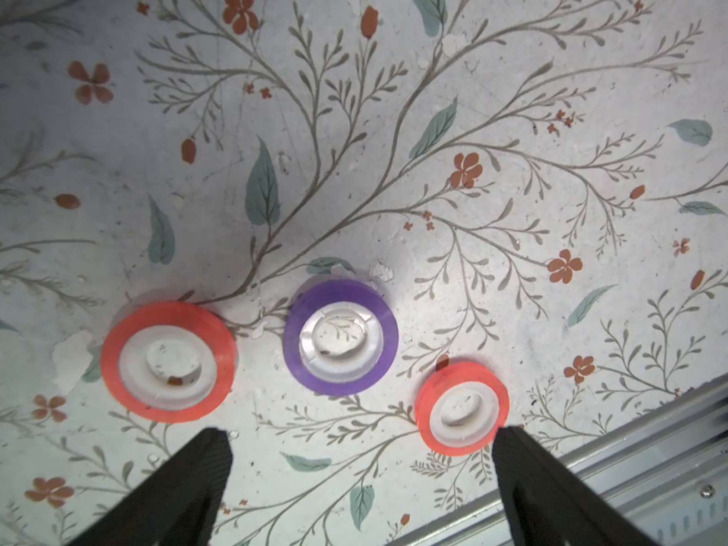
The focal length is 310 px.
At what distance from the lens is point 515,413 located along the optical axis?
176 mm

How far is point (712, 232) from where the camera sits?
15.8 centimetres

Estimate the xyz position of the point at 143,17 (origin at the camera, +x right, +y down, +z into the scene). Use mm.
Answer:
(-76, -83, 106)

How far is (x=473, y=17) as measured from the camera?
118mm

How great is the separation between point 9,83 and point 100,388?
11.6cm

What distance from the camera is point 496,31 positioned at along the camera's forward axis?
120 mm

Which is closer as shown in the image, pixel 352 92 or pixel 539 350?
pixel 352 92

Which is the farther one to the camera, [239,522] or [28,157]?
[239,522]

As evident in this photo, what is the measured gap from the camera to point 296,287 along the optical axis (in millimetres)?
139

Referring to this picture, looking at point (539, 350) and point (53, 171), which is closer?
point (53, 171)

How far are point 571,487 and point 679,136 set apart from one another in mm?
165

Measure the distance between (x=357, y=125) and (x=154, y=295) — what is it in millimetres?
109

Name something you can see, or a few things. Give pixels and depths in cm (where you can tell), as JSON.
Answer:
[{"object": "purple tape ring", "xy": [341, 337]}, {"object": "flowered tabletop", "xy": [569, 142], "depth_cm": 13.6}]

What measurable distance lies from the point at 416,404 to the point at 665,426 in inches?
7.03

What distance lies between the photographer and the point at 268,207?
0.420 feet

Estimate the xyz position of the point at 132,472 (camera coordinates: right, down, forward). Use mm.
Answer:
(-115, 93, 154)

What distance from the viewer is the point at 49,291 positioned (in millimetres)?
127

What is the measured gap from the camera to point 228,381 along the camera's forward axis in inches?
5.69
